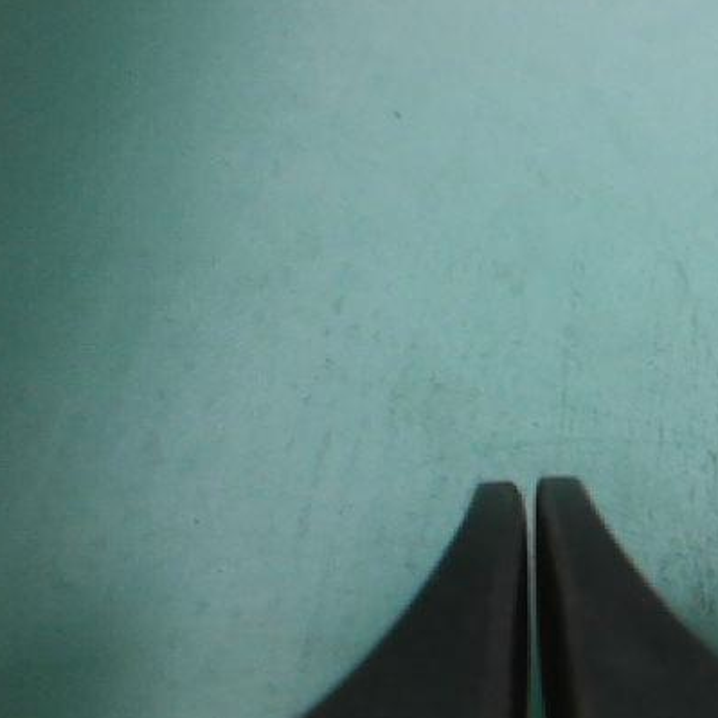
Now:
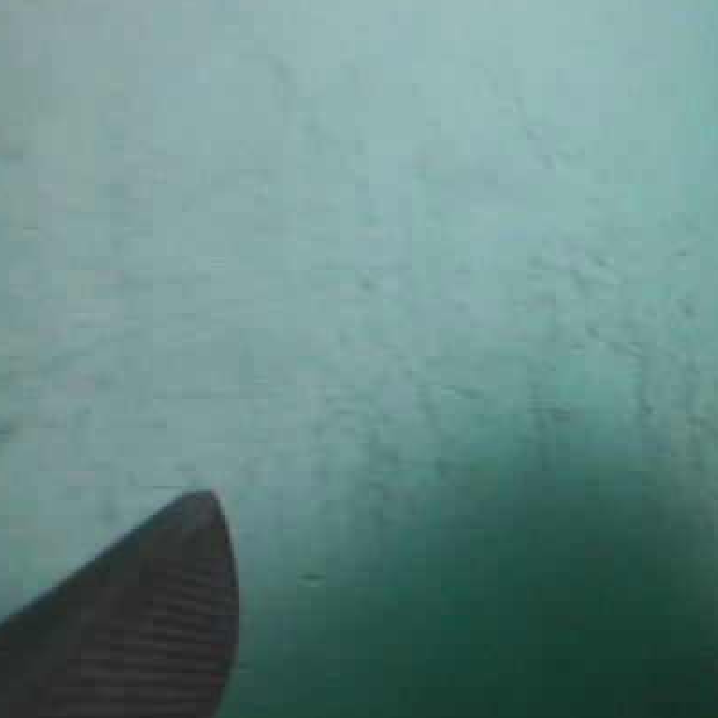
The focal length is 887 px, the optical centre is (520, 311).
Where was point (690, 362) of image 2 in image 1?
out of view
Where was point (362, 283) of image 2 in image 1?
[707, 455]
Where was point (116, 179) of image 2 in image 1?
[565, 323]
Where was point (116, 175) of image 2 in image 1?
[565, 321]
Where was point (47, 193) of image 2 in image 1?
[523, 321]
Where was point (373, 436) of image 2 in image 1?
[693, 584]
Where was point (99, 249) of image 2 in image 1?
[545, 372]
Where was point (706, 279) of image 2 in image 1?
out of view
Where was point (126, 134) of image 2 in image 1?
[578, 293]
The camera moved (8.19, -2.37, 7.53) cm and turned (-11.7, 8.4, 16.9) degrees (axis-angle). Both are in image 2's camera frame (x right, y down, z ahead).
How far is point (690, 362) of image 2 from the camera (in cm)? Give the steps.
In image 1: out of view, so can't triangulate
Depth ≈ 38.4 cm
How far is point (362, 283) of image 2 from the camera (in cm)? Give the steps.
In image 1: (707, 455)
Lens distortion: small
With the camera's turn undone = (707, 455) rotated by (11.7, -8.4, -16.9) degrees = (581, 234)
Parallax in x = 581 - 362 = 219 px
Pixels from centre = 581 - 520 = 61 px
Depth = (focal length * move right - pixels from centre * move ahead) / parallax = (887 * 8.19 - 61 * 7.53) / 219 = (7264.53 - 459.33) / 219 = 6805.2 / 219 = 31.1 cm
